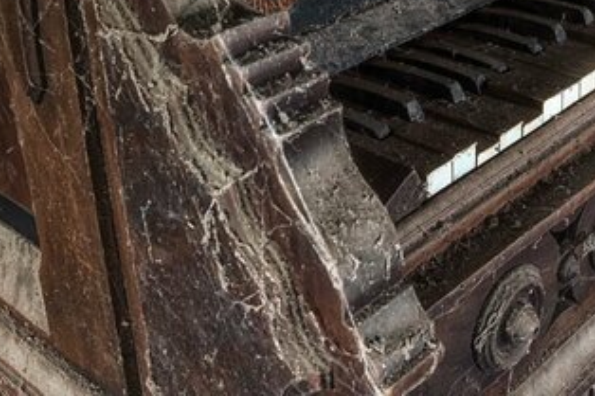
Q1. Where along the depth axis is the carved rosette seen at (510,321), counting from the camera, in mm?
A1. ~1163 mm

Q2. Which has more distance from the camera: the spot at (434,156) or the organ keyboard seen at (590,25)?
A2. the organ keyboard seen at (590,25)

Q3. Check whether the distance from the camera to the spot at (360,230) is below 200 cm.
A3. yep

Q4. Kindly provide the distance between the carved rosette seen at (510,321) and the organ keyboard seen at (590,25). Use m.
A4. ~0.29 m

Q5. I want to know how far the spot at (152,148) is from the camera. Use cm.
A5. ~104 cm

